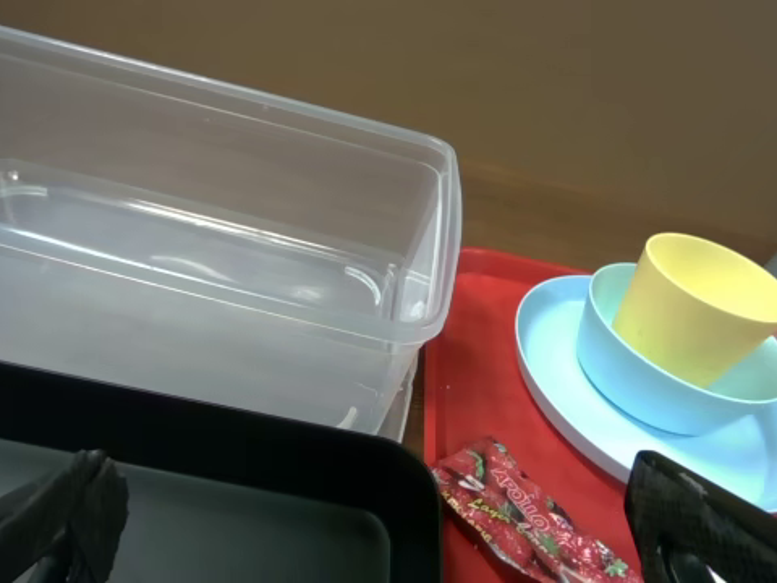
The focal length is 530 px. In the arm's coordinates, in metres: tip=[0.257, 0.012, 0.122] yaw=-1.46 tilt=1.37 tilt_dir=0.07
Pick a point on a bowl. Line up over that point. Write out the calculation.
Bowl: pixel (687, 410)
Going straight down, the gripper lands: below the image
Offset right in the image ≈ 0.194 m
Offset up in the image ≈ 0.130 m
Image right, in the arm's axes = (cos(yaw), sin(yaw)) = (cos(-1.46), sin(-1.46)) = (0.111, -0.994)
Image up, in the arm's axes = (-sin(yaw), cos(yaw)) = (0.994, 0.111)
Move = offset right × image right + offset up × image up = 0.194 × (0.111, -0.994) + 0.130 × (0.994, 0.111) = (0.151, -0.178) m
New position = tip + move = (0.257, 0.012) + (0.151, -0.178) = (0.408, -0.166) m
Distance to move = √(0.151² + (-0.178)²) = 0.233 m
Lined up already (within 0.02 m)? 0.233 ≥ 0.02, so no
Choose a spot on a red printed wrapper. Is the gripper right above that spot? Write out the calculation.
Red printed wrapper: pixel (522, 523)
Going straight down, the gripper lands: below the image
Offset right in the image ≈ 0.093 m
Offset up in the image ≈ 0.067 m
Image right, in the arm's axes = (cos(yaw), sin(yaw)) = (cos(-1.46), sin(-1.46)) = (0.111, -0.994)
Image up, in the arm's axes = (-sin(yaw), cos(yaw)) = (0.994, 0.111)
Move = offset right × image right + offset up × image up = 0.093 × (0.111, -0.994) + 0.067 × (0.994, 0.111) = (0.077, -0.085) m
New position = tip + move = (0.257, 0.012) + (0.077, -0.085) = (0.334, -0.073) m
Distance to move = √(0.077² + (-0.085)²) = 0.115 m
Lined up (within 0.02 m)? 0.115 ≥ 0.02, so no
